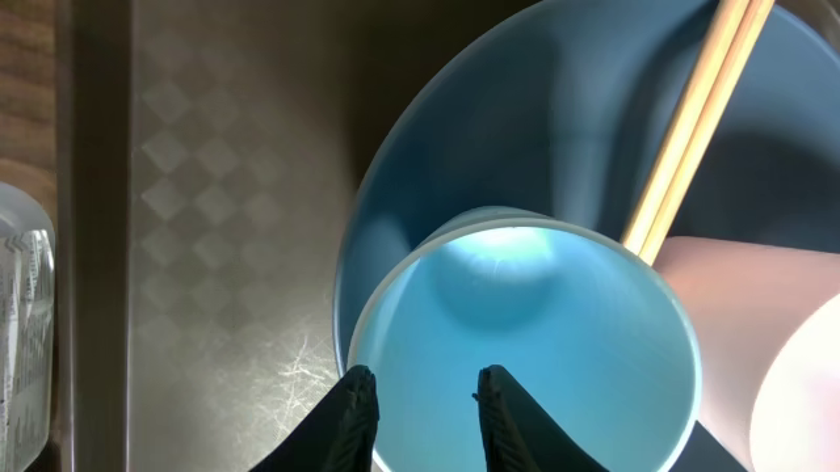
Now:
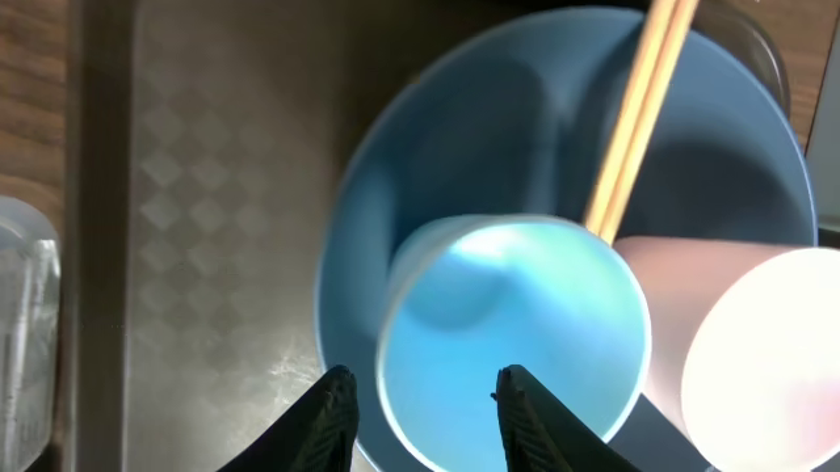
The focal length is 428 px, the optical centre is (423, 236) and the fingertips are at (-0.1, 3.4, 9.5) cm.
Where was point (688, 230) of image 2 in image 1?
[742, 231]
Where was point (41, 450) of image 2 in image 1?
[40, 449]
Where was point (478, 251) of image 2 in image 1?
[509, 252]
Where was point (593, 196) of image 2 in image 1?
[646, 194]
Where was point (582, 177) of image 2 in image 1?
[627, 170]
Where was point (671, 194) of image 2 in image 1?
[727, 190]
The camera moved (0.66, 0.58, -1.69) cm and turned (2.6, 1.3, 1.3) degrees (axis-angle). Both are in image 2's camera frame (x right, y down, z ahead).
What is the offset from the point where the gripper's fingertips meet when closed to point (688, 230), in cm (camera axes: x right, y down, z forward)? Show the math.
Match in image 1: (742, 231)
Lens distortion: small
Without the rotation = (742, 231) rotated by (-2.6, -1.3, -1.3) degrees = (727, 243)
Shift in x = 727 - 688 = 39 px
Pixels from centre = 727 - 423 = 304 px
Depth = (focal length · move right - pixels from centre · move ahead) / shift = (428 · 0.66 - 304 · (-1.69)) / 39 = (282.48 - (-513.76)) / 39 = 796.24 / 39 = 20.4 cm
Right of the camera ≈ 12.8 cm
Down from the camera ≈ -0.3 cm
From the fingertips = (right, down, depth) - fingertips = (12.8, -0.3, 20.4) - (-0.1, 3.4, 9.5) = (12.9, -3.7, 10.9) cm
Between the fingers? no
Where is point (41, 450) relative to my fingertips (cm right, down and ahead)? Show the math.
Match in image 1: (40, 449)
Lens distortion: small
Without the rotation = (40, 449) rotated by (-2.6, -1.3, -1.3) degrees = (18, 488)
Shift in y = 488 - 450 = 38 px
Pixels from centre = 488 - 236 = 252 px
Depth = (focal length · move down - pixels from centre · move ahead) / shift = (428 · 0.58 - 252 · (-1.69)) / 38 = (248.24 - (-425.88)) / 38 = 674.12 / 38 = 17.7 cm
Right of the camera ≈ -16.0 cm
Down from the camera ≈ 8.9 cm
From the fingertips = (right, down, depth) - fingertips = (-16.0, 8.9, 17.7) - (-0.1, 3.4, 9.5) = (-15.9, 5.5, 8.2) cm
Between the fingers? no
